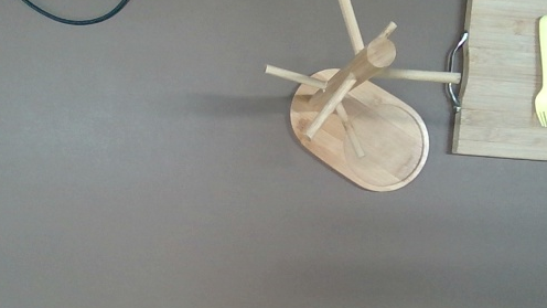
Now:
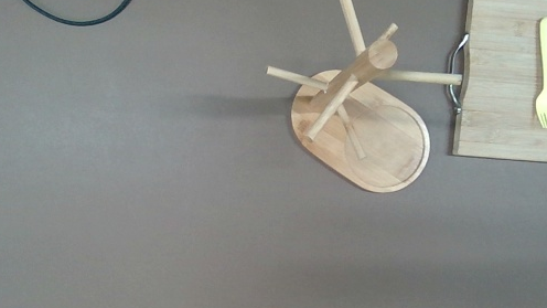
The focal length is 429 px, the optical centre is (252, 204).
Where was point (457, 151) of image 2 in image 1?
[456, 150]
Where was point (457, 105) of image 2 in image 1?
[456, 104]
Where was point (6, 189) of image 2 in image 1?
[5, 188]
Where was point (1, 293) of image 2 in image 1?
[0, 292]
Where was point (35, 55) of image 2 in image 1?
[34, 54]
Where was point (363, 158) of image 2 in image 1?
[362, 157]
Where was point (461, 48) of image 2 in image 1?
[460, 46]
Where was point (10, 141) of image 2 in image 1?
[9, 141]
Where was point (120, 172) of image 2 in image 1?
[119, 172]
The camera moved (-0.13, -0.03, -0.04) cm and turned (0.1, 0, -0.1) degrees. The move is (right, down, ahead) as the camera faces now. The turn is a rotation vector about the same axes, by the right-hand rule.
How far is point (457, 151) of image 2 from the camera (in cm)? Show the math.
In image 1: (456, 150)
Lens distortion: small
Without the rotation = (456, 150) rotated by (-0.1, 0, 0.1) degrees = (456, 151)
Disparity in x = 456 - 457 = -1 px, too small to triangulate
Depth ~ 63.2 cm
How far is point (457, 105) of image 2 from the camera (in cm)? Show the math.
In image 1: (456, 104)
Lens distortion: small
Without the rotation = (456, 104) rotated by (-0.1, 0, 0.1) degrees = (456, 105)
Disparity in x = 456 - 457 = -1 px, too small to triangulate
Depth ~ 63.1 cm
